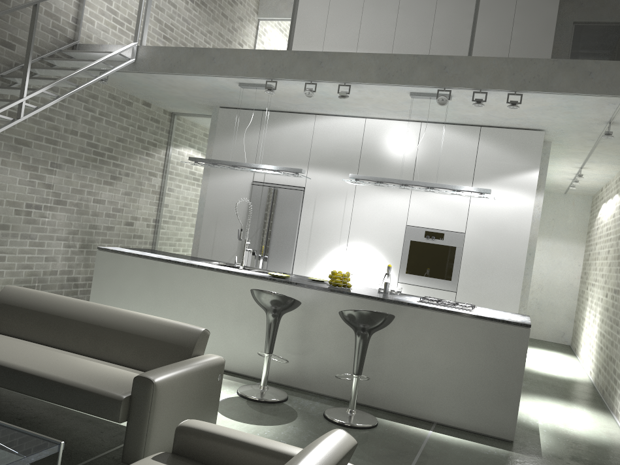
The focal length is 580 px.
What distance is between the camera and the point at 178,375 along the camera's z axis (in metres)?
3.40

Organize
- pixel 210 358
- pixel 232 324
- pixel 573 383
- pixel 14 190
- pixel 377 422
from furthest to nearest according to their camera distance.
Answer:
pixel 573 383 → pixel 14 190 → pixel 232 324 → pixel 377 422 → pixel 210 358

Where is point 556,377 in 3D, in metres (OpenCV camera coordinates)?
(3.37, 1.98, 7.90)

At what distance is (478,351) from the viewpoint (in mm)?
4839

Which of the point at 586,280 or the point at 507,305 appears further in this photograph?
the point at 586,280

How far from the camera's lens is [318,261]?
7.37m

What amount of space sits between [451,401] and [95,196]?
5264mm

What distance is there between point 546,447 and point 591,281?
578 centimetres

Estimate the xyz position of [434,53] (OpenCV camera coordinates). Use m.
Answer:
(1.97, -2.83, 9.14)

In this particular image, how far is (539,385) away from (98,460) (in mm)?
5632

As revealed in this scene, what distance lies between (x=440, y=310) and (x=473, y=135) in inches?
106

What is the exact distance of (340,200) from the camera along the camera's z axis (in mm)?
7315

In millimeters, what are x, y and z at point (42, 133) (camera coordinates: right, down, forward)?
(-3093, -1146, 6723)

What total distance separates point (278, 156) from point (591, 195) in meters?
7.05

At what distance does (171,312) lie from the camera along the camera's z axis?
587 centimetres

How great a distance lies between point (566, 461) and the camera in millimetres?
4459

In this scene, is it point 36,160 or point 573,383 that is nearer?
point 36,160

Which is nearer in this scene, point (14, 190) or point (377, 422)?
point (377, 422)

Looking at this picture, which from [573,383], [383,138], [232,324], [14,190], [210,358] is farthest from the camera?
[573,383]

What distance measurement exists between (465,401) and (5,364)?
3.48m

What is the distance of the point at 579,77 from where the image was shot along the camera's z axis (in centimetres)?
505

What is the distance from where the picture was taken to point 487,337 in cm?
482

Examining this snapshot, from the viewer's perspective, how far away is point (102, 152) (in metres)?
7.69
